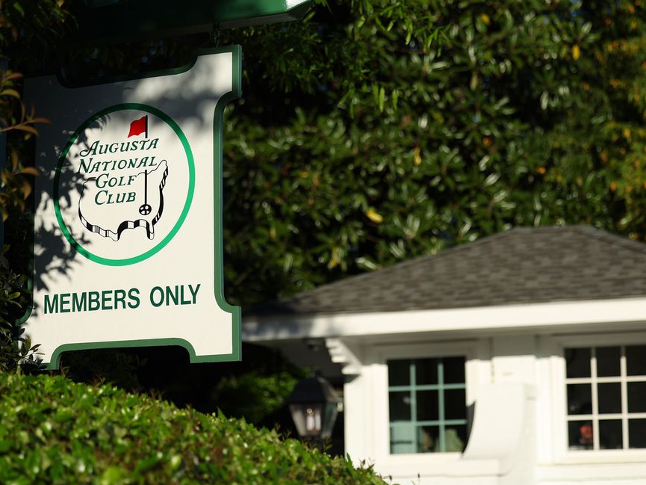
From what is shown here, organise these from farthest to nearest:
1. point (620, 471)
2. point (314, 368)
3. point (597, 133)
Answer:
1. point (597, 133)
2. point (314, 368)
3. point (620, 471)

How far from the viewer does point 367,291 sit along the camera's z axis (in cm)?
1347

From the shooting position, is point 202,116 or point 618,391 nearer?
point 202,116

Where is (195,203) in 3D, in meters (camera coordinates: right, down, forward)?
(-0.57, -0.17, 5.26)

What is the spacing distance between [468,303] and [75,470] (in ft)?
28.6

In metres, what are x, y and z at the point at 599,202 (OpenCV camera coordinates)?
(4.30, -0.62, 18.03)

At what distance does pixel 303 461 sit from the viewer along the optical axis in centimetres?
479

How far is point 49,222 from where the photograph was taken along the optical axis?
5.54m

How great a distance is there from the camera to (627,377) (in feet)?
40.3

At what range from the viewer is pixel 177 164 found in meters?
5.33

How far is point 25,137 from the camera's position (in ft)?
17.7

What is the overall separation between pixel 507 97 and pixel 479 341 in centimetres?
669

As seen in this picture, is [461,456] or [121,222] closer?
[121,222]

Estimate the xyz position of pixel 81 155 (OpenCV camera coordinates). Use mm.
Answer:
(-1144, -410, 5548)

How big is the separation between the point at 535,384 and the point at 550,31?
7.10 meters

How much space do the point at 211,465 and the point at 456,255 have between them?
34.7 ft

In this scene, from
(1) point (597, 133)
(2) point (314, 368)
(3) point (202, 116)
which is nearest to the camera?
(3) point (202, 116)

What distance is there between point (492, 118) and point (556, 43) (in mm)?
1492

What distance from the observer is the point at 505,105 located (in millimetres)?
18462

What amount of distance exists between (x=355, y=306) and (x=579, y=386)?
2.57 m

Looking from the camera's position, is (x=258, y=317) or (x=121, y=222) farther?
(x=258, y=317)

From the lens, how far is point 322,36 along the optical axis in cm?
1788

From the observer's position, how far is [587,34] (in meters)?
18.3
